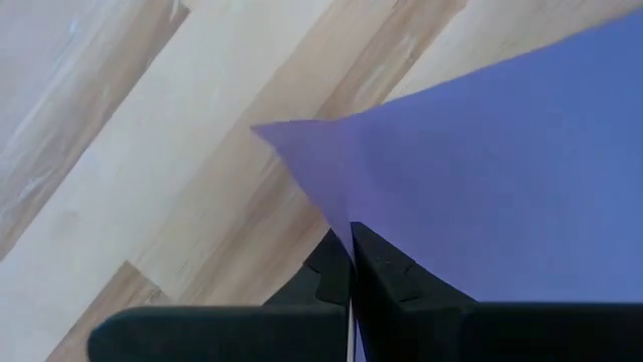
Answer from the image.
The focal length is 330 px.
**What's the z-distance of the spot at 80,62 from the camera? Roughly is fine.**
Approx. 15 cm

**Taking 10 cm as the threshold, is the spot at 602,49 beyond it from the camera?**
Yes

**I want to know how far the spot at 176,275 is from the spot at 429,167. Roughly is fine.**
Approx. 12 cm

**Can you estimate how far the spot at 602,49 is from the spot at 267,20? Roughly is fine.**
Approx. 14 cm

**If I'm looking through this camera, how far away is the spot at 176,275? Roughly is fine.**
Approx. 15 cm

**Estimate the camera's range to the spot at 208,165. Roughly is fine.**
Approx. 15 cm

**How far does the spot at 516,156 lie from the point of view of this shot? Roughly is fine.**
Approx. 14 cm

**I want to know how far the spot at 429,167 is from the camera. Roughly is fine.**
Approx. 14 cm

